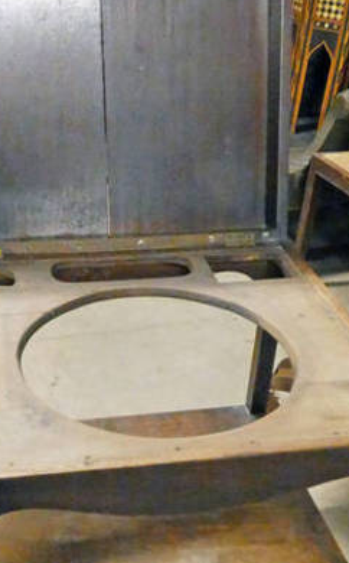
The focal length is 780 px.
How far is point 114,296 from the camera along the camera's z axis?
97 centimetres

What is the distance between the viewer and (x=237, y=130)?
44.3 inches

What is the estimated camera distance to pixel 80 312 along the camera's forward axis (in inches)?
100.0

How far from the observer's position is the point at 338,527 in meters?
1.69

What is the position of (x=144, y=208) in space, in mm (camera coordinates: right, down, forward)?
(-41, -98, 1106)

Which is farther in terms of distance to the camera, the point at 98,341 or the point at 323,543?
the point at 98,341

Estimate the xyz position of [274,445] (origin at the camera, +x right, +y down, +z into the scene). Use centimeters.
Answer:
(9, 14, 67)

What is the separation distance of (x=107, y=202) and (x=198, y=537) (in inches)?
18.3

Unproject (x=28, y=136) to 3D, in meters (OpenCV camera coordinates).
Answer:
(-0.19, -0.19, 1.06)

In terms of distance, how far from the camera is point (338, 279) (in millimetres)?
2886

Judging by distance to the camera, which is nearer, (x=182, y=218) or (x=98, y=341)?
(x=182, y=218)

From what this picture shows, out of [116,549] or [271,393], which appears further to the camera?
[271,393]

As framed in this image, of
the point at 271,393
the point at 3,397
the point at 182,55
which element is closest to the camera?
the point at 3,397

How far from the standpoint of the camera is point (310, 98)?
3.51 meters

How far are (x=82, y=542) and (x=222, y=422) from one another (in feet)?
1.11

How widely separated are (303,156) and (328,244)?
1.14 feet

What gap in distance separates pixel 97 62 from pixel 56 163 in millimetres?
140

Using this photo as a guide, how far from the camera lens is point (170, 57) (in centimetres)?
110

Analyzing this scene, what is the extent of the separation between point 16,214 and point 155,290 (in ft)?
0.74

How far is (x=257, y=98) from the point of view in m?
1.13

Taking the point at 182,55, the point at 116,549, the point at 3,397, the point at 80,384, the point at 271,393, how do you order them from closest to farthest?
the point at 3,397 < the point at 116,549 < the point at 182,55 < the point at 271,393 < the point at 80,384

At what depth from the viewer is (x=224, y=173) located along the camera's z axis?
1126 millimetres

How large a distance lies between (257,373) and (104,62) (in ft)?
2.07
